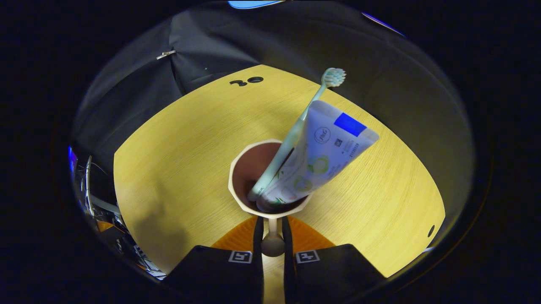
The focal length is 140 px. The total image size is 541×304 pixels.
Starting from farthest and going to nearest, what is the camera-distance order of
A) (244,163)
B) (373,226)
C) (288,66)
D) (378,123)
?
(288,66) → (378,123) → (373,226) → (244,163)

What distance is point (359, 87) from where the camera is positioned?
0.256 meters

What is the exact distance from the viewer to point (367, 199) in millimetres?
187

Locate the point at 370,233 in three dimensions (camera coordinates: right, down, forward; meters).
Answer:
(0.178, 0.157, 0.150)

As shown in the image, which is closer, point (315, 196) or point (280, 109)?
point (315, 196)

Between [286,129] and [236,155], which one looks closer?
[236,155]

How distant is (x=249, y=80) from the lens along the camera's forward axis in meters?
0.420

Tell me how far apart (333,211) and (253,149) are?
0.169 metres

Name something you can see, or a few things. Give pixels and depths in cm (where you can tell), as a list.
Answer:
- toothbrush (292,137)
- cup (253,156): 13.5 cm

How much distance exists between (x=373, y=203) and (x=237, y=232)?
0.766 feet

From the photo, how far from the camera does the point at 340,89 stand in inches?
12.68

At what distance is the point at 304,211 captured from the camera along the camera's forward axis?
190 mm

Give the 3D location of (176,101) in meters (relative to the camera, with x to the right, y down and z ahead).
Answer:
(-0.363, -0.235, 0.388)

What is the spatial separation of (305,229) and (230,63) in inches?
30.42

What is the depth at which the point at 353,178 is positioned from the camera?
0.696 feet

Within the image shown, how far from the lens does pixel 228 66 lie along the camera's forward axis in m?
0.545

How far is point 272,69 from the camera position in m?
0.470

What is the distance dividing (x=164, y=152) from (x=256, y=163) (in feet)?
0.917
